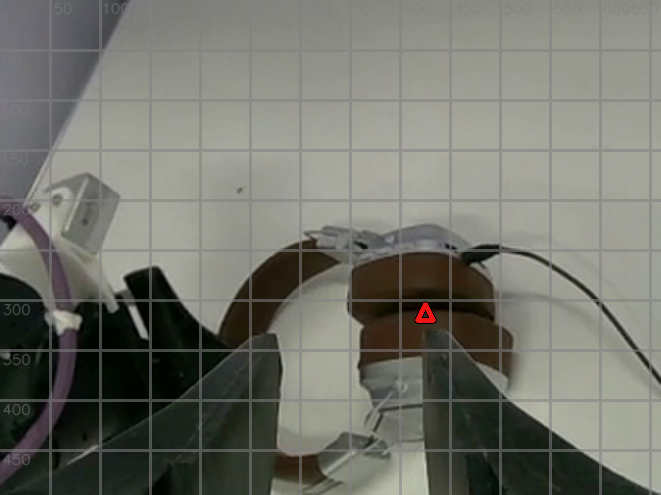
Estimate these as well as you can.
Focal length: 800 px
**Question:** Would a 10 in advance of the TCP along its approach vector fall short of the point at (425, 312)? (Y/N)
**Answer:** N.

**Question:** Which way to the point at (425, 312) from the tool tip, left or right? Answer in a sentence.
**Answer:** The point at (425, 312) lies to the gripper's right.

